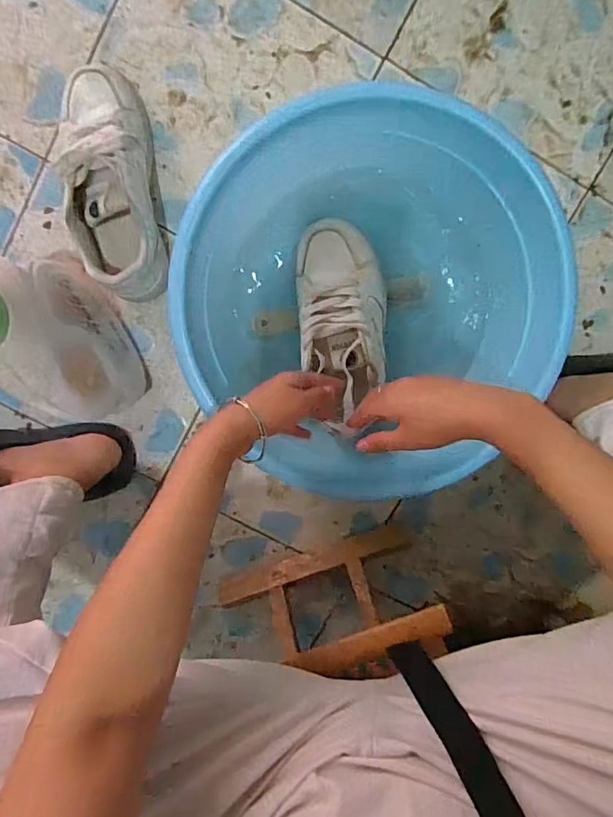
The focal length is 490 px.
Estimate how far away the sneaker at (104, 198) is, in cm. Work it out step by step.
Opposite edges: (94, 65), (127, 301)
Physical size across the view ≈ 26.7 cm
Size in the image = √((127 - 94)² + (301 - 65)²) = 238 px
Distance from the camera = focal length × physical size / size in the image = 490 × 26.7 / 238 = 55.0 cm
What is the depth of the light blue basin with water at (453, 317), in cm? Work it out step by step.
Opposite edges: (372, 83), (372, 501)
Physical size across the view ≈ 48.4 cm
Size in the image = 501 - 83 = 418 px
Distance from the camera = focal length × physical size / size in the image = 490 × 48.4 / 418 = 56.7 cm
